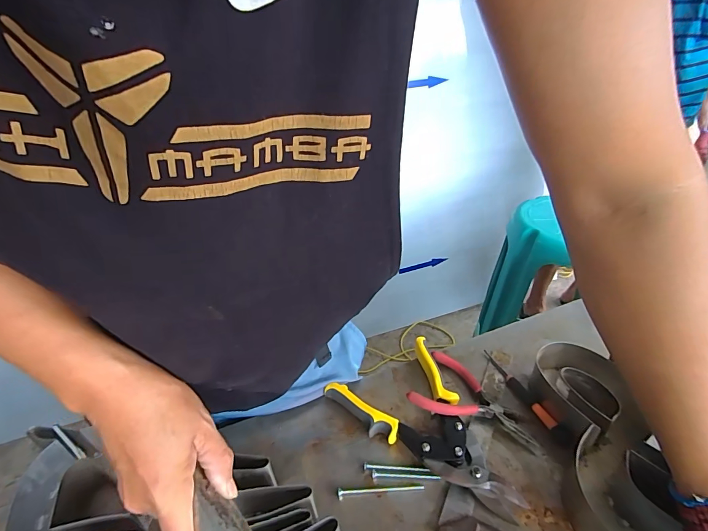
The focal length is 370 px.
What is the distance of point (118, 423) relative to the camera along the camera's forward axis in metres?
0.265

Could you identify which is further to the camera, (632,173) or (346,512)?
(346,512)

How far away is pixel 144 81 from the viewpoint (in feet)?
0.446

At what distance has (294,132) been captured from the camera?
0.614 ft

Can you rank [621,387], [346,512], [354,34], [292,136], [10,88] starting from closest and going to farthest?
[10,88], [354,34], [292,136], [346,512], [621,387]

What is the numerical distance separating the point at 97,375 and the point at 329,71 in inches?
10.31

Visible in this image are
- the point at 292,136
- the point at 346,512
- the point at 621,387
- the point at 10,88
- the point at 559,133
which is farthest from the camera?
the point at 621,387

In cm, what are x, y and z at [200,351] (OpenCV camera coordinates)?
(-11.2, 6.3, 27.1)

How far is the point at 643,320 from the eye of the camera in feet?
0.871

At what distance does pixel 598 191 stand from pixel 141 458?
0.363m

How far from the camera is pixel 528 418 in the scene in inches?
17.20

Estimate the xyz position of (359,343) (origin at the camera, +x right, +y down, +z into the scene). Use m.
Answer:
(0.008, 0.107, 0.506)

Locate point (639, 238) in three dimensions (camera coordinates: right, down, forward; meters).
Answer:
(0.195, -0.018, 0.254)

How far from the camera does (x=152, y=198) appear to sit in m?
0.167

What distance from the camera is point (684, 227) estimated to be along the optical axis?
0.241 m

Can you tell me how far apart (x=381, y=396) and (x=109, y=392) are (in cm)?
30.7

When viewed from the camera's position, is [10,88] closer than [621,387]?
Yes

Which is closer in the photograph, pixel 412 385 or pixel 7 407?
pixel 412 385

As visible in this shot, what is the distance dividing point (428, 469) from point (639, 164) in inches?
13.25

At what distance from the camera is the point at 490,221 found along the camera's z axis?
1465mm

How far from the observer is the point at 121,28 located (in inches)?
4.95

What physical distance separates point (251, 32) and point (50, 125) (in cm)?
8.8

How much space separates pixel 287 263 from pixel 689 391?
11.82 inches
